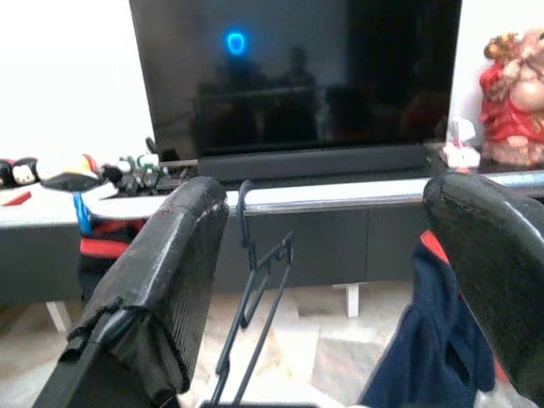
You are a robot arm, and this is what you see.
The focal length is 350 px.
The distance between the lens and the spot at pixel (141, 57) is 1.1 meters.
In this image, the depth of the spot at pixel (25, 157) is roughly 1.3 meters.
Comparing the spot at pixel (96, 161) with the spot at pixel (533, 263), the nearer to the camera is the spot at pixel (533, 263).
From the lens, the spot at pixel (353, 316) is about 1.2 meters away.
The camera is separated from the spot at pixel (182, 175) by 1.2 meters.
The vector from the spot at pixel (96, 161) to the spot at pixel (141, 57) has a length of 0.5 meters.
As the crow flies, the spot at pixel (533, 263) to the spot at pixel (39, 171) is 1.5 meters.
